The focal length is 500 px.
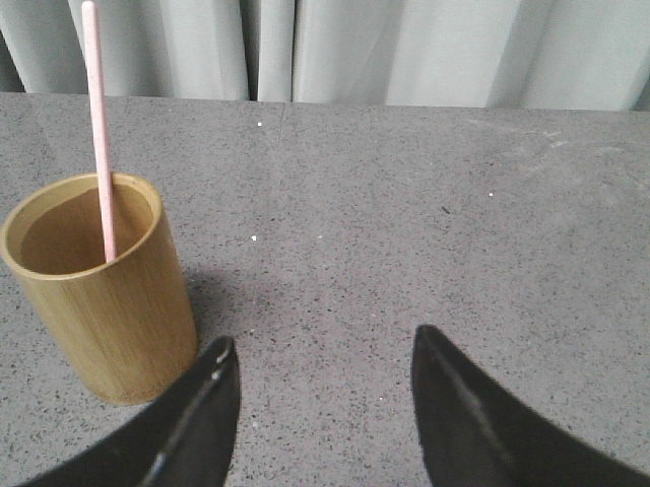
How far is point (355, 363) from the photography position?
0.350 metres

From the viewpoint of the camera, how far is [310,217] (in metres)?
0.458

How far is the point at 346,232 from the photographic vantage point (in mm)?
445

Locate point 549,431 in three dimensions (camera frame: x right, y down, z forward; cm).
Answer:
(3.2, 2.8, 7.2)

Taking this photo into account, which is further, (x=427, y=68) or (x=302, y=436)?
(x=427, y=68)

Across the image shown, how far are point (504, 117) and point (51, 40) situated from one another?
539mm

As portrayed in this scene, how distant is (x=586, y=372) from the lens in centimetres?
35.0

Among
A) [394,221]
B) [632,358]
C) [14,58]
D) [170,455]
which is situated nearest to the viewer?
[170,455]

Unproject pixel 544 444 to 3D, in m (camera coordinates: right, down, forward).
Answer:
(0.030, 0.029, 0.068)

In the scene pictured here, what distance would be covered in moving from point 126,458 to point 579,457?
2.33 inches

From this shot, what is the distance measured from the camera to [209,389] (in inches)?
3.41

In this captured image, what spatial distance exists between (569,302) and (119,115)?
1.630 feet

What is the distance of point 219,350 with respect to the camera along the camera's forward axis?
101 mm

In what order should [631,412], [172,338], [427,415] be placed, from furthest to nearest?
[631,412]
[172,338]
[427,415]

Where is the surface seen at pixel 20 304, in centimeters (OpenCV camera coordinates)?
(-22.6, 5.5, 37.9)

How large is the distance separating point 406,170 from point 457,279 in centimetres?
14.7

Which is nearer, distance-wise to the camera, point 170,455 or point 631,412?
point 170,455

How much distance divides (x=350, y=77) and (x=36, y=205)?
414 millimetres

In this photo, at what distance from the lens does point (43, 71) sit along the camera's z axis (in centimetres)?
60.5

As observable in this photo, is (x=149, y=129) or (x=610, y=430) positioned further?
(x=149, y=129)

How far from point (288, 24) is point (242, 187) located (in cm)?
19.4

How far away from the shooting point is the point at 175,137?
545 millimetres

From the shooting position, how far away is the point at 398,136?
55.7 centimetres
